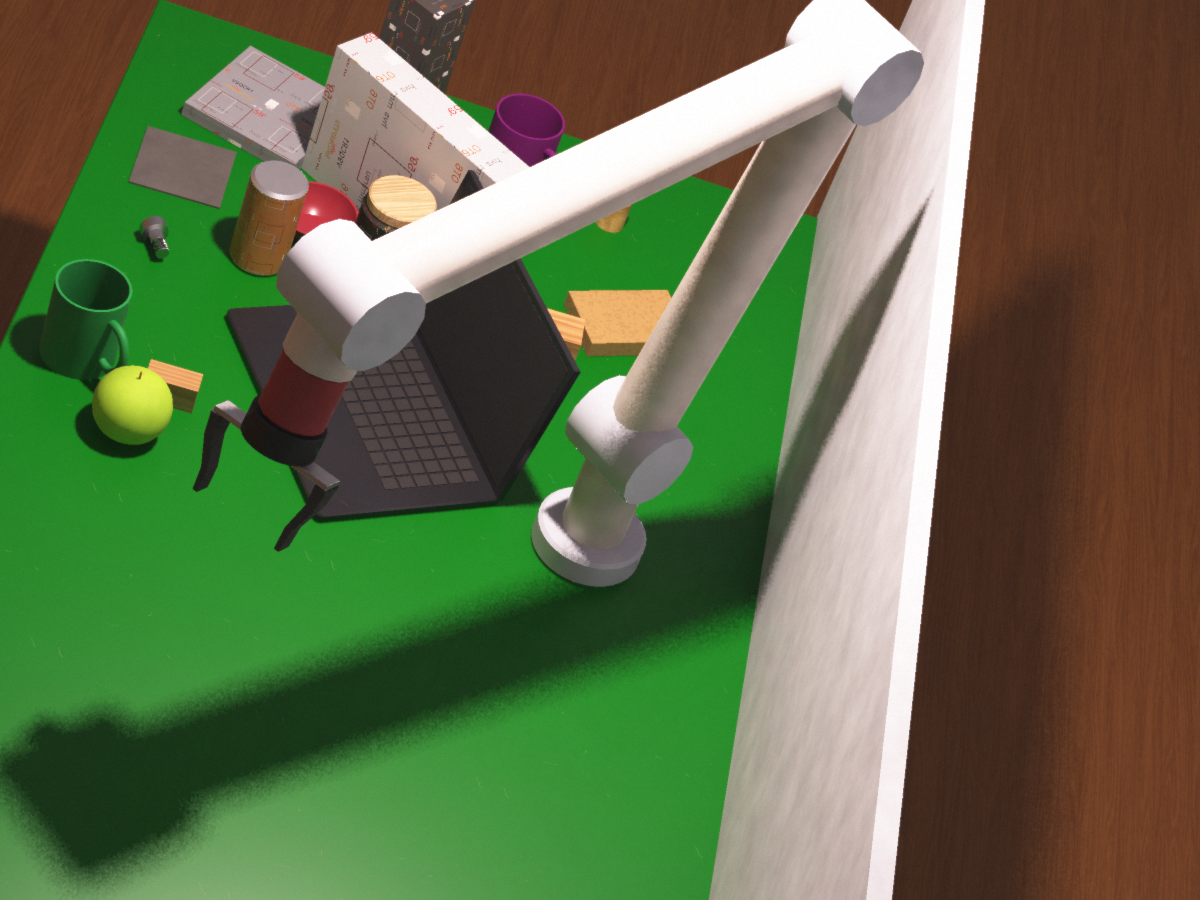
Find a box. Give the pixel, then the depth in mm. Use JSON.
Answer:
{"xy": [617, 319], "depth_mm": 3715}

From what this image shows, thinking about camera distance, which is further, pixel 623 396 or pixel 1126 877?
pixel 1126 877

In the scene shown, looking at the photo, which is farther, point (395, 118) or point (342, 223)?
point (395, 118)

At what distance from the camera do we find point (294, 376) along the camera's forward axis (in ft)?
9.35

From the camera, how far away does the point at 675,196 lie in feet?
12.96

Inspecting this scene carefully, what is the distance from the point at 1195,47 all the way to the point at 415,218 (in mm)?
2717

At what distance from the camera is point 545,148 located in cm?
379.5

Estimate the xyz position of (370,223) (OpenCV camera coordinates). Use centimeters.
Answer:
(-25.7, -25.4, 358.6)

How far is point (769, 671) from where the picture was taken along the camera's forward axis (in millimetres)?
3241

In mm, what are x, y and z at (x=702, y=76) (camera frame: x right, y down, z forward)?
(173, -629, 5392)

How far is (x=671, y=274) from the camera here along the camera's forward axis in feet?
12.59

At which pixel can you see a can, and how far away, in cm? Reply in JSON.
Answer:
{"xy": [268, 217], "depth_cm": 355.8}

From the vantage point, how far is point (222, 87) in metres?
3.81

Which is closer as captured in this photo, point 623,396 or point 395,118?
point 623,396

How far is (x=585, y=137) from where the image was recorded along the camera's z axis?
517.7 centimetres

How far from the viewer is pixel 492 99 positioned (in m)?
5.18

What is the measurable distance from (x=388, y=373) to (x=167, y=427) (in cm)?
27.4

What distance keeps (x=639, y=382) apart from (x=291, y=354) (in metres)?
0.54

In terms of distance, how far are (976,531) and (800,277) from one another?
0.97 m
